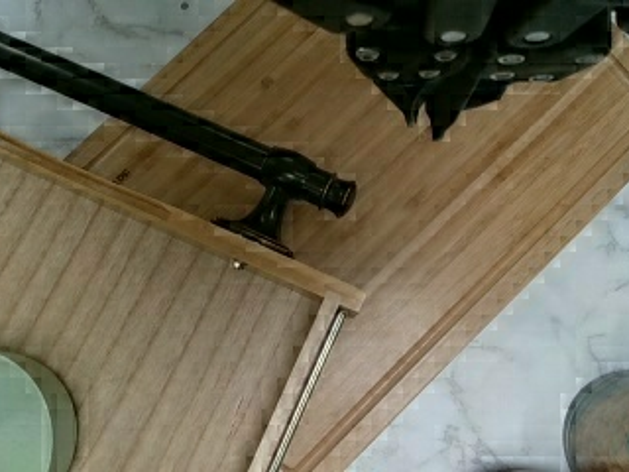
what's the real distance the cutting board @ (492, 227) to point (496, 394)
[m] ~0.115 metres.
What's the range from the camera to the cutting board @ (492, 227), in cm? ~43.1 centimetres.
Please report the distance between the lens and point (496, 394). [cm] ~41.9 centimetres.
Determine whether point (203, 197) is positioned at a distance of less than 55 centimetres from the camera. Yes.
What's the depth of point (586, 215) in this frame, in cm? ~43.3 centimetres.
